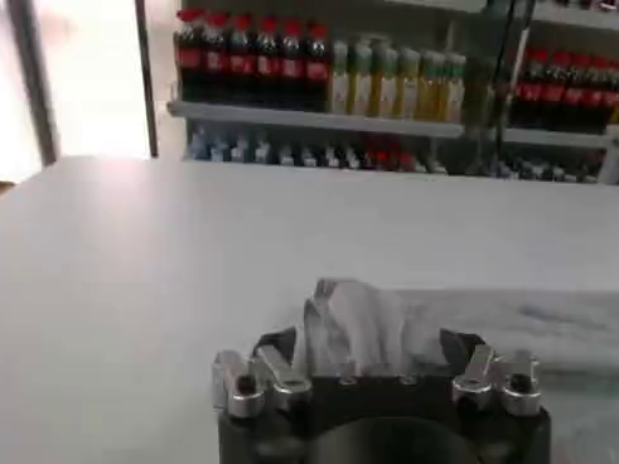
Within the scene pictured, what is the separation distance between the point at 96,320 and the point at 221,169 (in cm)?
29.6

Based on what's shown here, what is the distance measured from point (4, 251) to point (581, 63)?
156.8cm

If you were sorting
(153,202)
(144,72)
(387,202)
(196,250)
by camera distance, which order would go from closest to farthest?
(196,250) → (153,202) → (387,202) → (144,72)

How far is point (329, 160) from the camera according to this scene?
1.331 meters

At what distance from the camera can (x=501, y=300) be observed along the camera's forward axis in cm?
28.5

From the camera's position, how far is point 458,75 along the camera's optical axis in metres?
1.233

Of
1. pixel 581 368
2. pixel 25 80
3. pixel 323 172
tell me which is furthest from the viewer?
pixel 25 80

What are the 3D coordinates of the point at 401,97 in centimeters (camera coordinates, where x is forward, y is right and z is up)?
(125.4, 28.3, 41.0)

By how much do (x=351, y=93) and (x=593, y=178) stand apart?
2.976 ft

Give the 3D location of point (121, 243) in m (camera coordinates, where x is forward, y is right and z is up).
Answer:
(0.339, -0.146, -0.009)

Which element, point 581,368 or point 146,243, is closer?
point 581,368

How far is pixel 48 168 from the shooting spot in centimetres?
47.8

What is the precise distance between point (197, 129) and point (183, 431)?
4.786 feet

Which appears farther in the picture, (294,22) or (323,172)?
(294,22)

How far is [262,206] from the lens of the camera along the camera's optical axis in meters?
0.427

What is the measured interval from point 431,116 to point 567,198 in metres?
0.834

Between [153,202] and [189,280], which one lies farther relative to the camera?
[153,202]

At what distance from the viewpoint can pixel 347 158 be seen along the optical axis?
138.4cm

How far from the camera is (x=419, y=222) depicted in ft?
1.367

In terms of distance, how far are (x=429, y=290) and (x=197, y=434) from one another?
0.181m

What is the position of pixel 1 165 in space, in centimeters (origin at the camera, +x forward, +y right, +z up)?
(194.1, -134.3, 29.0)

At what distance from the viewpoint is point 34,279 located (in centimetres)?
28.8

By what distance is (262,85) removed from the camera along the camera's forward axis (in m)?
1.227
